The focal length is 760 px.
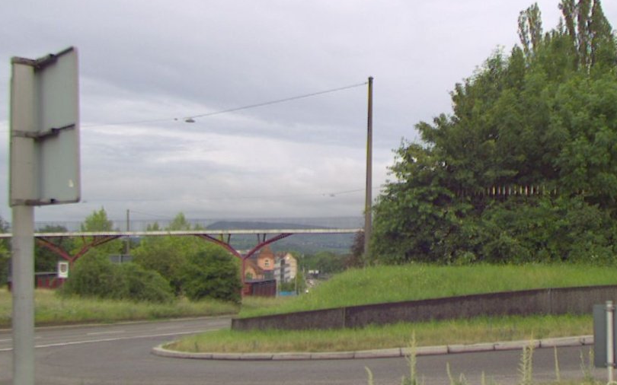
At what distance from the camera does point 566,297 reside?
18.2m

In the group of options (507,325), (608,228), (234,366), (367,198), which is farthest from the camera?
(367,198)

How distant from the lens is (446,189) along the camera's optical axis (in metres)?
27.3

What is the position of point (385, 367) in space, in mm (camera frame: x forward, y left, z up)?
(13357, -1397, -3042)

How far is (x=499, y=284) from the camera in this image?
19064 mm

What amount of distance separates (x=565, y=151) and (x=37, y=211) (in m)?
20.3

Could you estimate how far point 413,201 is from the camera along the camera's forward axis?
2706 centimetres

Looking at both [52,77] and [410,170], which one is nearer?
[52,77]

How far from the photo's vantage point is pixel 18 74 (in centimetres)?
846

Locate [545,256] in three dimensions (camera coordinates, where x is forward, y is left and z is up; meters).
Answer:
(25.15, -8.06, -2.10)

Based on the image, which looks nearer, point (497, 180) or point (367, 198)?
point (497, 180)

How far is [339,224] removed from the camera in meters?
78.4

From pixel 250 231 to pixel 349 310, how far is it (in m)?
61.1

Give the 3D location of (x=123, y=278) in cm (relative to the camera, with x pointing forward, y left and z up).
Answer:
(4993, 1196, -541)

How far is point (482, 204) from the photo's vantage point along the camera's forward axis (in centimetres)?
2788

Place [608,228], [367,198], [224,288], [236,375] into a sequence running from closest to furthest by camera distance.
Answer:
[236,375] → [608,228] → [367,198] → [224,288]

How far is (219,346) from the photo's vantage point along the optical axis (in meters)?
19.4

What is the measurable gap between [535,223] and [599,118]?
4.09 m

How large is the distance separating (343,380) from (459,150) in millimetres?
17710

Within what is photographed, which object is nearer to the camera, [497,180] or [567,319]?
[567,319]

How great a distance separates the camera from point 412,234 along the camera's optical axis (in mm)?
28992

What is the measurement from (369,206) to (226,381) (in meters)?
21.0

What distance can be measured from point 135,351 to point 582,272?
42.8 feet
